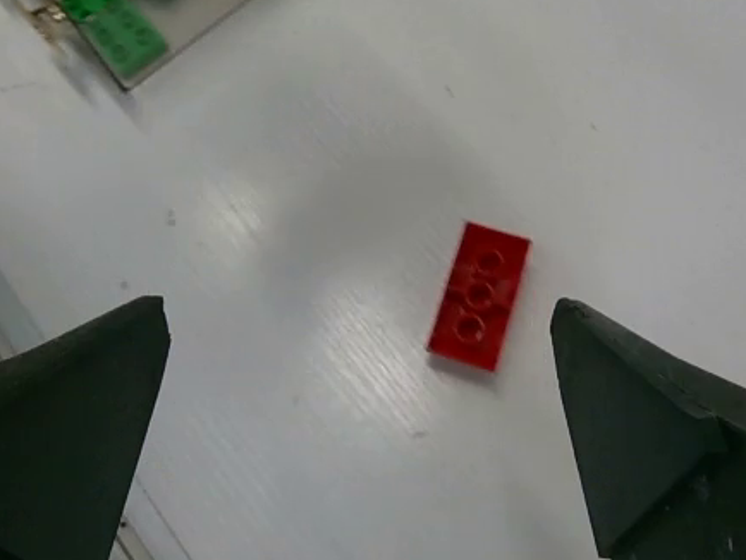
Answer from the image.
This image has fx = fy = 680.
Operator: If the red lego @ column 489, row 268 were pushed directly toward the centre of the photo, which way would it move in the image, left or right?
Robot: left
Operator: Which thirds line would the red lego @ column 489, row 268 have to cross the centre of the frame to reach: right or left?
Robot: left
